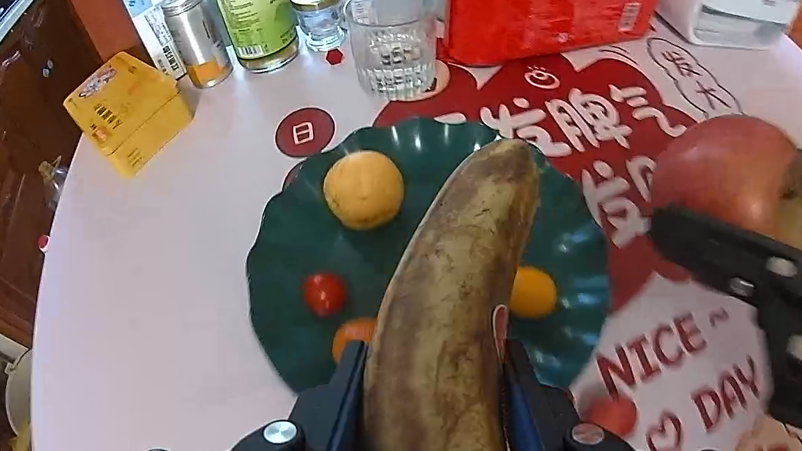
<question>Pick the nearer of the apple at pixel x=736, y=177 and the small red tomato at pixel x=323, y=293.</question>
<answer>apple</answer>
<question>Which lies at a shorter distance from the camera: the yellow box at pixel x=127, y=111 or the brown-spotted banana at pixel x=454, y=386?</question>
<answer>brown-spotted banana</answer>
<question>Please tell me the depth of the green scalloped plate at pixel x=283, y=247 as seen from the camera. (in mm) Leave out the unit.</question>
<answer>288</answer>
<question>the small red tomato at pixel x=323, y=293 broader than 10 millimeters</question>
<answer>yes</answer>
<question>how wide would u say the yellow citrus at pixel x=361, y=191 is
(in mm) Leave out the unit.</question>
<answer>54</answer>
